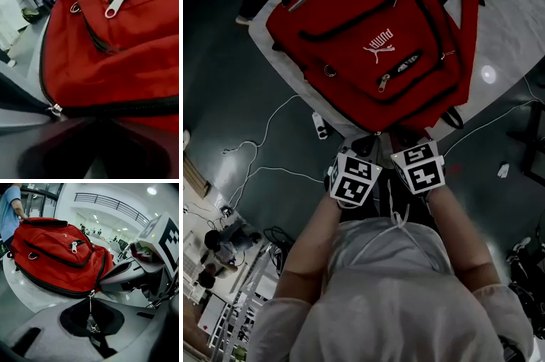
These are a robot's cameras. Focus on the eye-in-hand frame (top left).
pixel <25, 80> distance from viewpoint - 13.5 cm
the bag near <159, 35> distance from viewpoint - 10.0 cm
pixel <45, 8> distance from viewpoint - 213.9 cm
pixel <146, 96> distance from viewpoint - 9.7 cm
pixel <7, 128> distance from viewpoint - 8.8 cm
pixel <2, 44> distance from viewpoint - 216.1 cm
